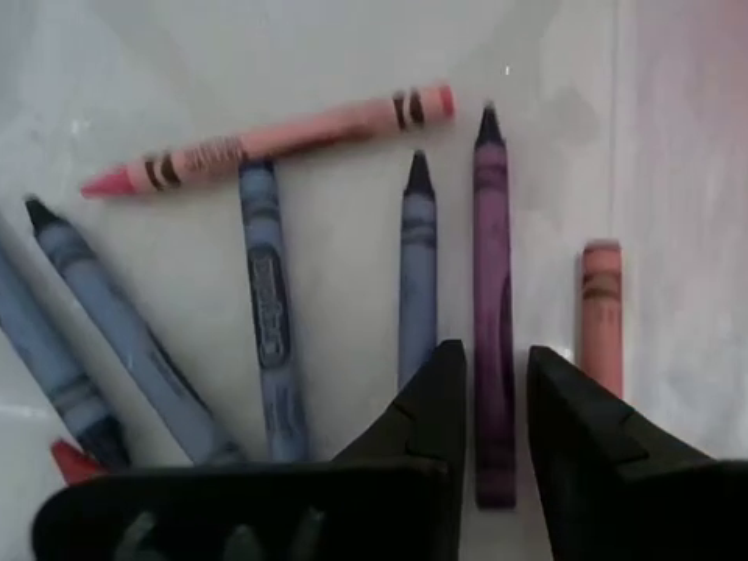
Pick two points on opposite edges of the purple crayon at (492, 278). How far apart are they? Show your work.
Real size: about 8.9 cm
Endpoints: (491, 108), (495, 508)
Apparent size = sqrt((495 - 491)^2 + (508 - 108)^2) = 400 px
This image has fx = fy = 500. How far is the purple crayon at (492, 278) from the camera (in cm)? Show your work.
Depth = focal length * real size / apparent size = 500 * 8.9 / 400 = 11.1 cm
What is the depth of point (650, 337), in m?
0.11
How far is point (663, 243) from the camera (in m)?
0.11
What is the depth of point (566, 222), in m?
0.12
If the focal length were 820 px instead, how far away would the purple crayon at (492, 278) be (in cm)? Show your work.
Depth = focal length * real size / apparent size = 820 * 8.9 / 400 = 18.2 cm
